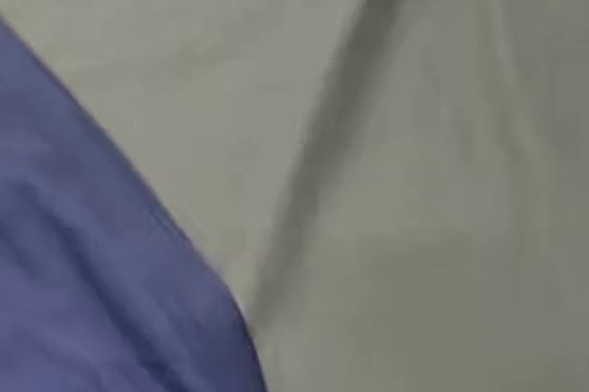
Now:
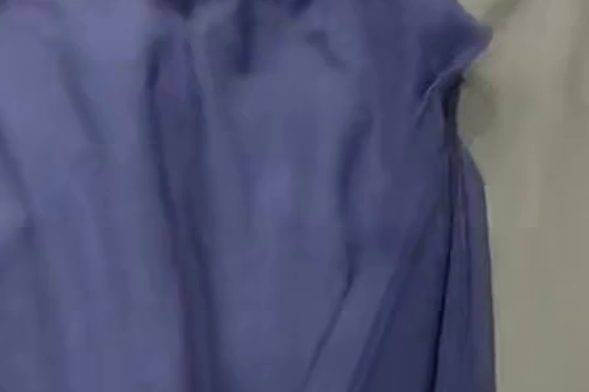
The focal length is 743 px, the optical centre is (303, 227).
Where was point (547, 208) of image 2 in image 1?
[305, 173]
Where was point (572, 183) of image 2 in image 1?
[332, 150]
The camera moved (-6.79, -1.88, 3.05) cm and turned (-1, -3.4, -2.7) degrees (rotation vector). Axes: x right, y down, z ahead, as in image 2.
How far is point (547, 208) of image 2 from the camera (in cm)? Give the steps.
In image 1: (305, 173)
Lens distortion: too large to triangulate
Estimated depth ≈ 25.4 cm
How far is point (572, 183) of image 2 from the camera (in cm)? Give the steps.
In image 1: (332, 150)
Lens distortion: too large to triangulate
Estimated depth ≈ 26.0 cm
